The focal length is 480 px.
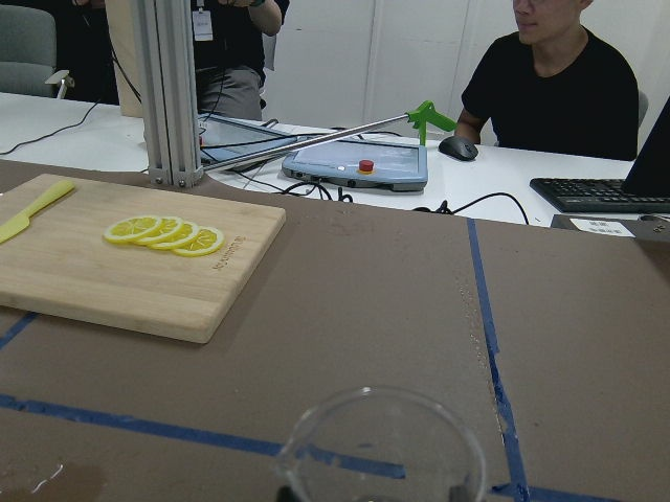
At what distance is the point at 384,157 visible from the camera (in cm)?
105.6

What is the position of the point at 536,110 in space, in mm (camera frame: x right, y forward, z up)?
(517, 1251, 360)

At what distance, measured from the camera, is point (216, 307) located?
0.42 meters

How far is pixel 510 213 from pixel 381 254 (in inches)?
18.39

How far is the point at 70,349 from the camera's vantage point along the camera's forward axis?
385 millimetres

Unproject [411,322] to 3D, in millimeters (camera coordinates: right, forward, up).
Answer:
(70, 445, -67)

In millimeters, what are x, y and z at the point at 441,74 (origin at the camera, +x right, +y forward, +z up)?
(516, 2379, 859)

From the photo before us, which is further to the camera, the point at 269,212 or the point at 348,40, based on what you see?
the point at 348,40

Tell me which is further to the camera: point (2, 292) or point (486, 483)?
point (2, 292)

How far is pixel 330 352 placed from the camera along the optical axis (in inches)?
15.85

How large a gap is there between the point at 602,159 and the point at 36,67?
97.34 inches

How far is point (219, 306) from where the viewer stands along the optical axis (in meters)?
0.42

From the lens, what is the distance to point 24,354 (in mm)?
376

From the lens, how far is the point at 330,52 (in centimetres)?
239.4

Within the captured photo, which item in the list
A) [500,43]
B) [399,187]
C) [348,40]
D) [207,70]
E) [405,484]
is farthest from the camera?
[348,40]

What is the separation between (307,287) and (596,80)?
1.07 m

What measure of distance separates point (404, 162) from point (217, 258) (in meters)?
0.64

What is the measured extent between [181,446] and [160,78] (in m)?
0.45

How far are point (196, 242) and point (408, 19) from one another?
2130 millimetres

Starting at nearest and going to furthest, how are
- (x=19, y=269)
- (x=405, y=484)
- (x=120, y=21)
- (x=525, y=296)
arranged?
1. (x=405, y=484)
2. (x=19, y=269)
3. (x=525, y=296)
4. (x=120, y=21)

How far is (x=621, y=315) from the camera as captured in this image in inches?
18.90

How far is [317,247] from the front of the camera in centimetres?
55.2

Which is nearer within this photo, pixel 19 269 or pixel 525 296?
pixel 19 269
